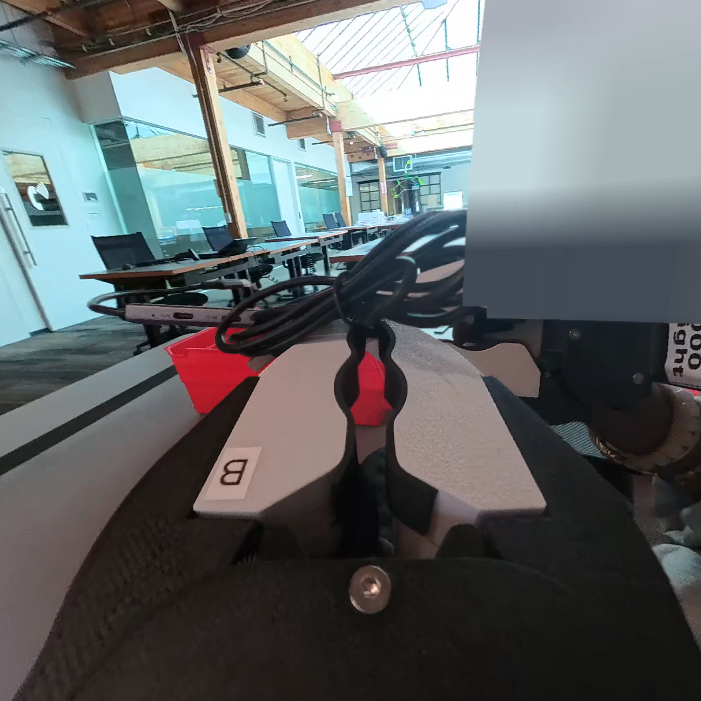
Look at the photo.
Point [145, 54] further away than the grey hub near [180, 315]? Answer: Yep.
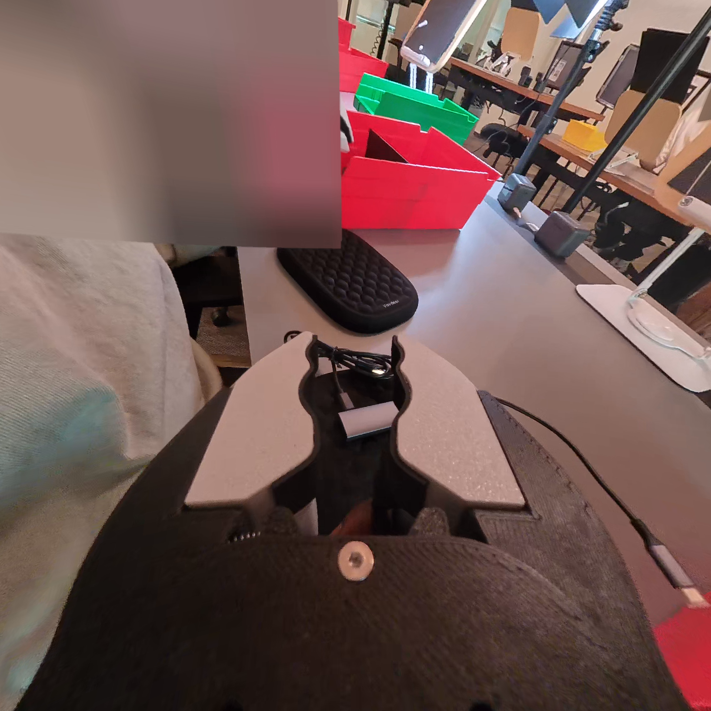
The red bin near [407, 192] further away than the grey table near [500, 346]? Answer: Yep.
